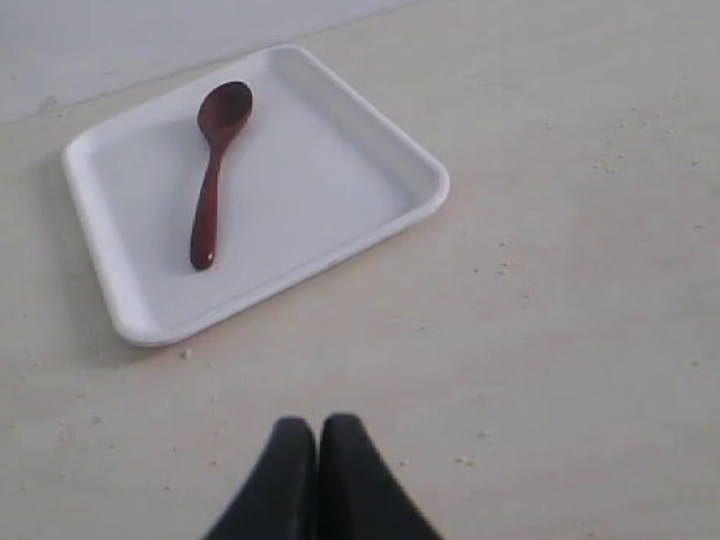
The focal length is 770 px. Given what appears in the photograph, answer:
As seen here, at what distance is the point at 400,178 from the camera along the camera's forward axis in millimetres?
450

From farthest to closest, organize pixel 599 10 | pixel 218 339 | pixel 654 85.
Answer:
1. pixel 599 10
2. pixel 654 85
3. pixel 218 339

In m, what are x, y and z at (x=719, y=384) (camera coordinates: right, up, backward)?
(0.136, -0.044, -0.305)

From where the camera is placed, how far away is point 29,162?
57.4 centimetres

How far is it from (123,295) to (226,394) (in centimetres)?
10.5

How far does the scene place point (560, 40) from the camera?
529 millimetres

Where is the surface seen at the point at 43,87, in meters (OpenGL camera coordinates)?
(-0.257, 0.148, -0.620)

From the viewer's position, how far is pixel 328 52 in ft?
1.962

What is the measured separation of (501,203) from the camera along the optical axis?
415mm

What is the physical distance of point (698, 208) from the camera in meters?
0.379

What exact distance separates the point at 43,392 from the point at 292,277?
0.138 meters

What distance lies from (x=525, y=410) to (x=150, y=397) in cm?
17.4

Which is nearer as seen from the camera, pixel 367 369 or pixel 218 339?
pixel 367 369

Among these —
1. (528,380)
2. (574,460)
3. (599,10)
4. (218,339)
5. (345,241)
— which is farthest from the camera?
(599,10)

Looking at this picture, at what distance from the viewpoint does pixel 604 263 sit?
0.366 m

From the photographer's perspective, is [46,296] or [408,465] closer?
[408,465]

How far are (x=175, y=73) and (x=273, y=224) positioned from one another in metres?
0.245

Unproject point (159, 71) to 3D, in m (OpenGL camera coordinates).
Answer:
(-0.163, 0.162, -0.626)

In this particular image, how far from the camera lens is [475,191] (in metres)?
0.428

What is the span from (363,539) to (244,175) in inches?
16.78

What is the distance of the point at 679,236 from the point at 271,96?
0.308 metres

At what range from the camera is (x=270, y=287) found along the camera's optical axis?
1.302 ft

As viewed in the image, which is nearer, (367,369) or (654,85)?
(367,369)
